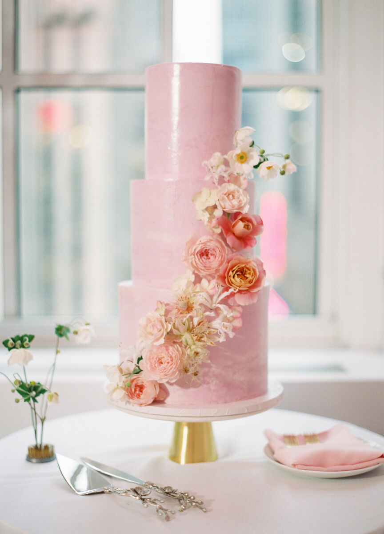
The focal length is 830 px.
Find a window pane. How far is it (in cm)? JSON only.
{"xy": [77, 197], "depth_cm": 228.4}
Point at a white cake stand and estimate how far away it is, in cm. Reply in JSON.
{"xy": [200, 422], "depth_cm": 134.5}
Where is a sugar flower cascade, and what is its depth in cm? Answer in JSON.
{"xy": [202, 280], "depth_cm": 131.4}
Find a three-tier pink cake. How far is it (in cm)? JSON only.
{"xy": [171, 220], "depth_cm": 136.2}
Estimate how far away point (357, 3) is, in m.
2.080
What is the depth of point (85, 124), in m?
2.270
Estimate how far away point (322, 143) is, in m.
2.243
